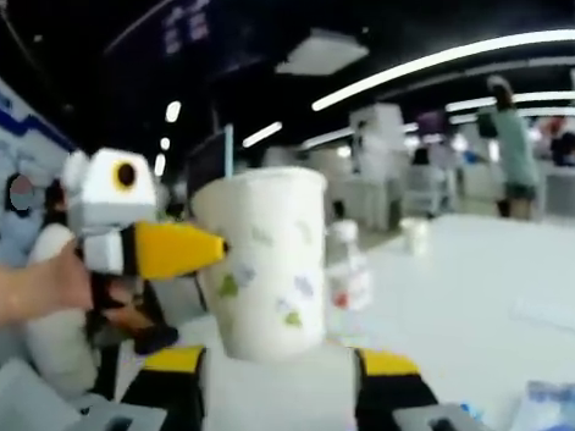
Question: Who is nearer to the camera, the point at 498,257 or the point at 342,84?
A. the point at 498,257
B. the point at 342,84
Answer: A

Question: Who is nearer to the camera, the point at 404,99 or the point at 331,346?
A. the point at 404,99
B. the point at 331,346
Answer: B

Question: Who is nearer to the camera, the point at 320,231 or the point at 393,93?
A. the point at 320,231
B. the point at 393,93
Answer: A

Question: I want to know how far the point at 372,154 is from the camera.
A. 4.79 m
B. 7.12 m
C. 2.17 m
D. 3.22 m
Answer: D

